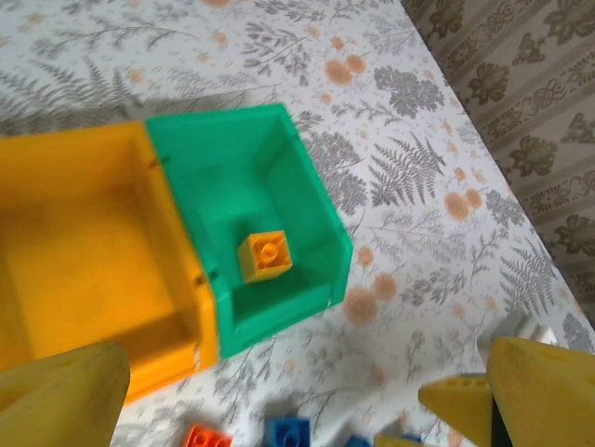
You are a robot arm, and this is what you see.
**Question:** Is the yellow-orange bin @ (99, 264) positioned on the right or on the left of the yellow-orange lego @ (265, 258), as seen in the image?
**Answer:** Left

**Question:** Suppose the gripper extends 20 cm forward. Do the fingertips end up beyond the point level with the yellow-orange bin @ (99, 264)?
**Answer:** Yes

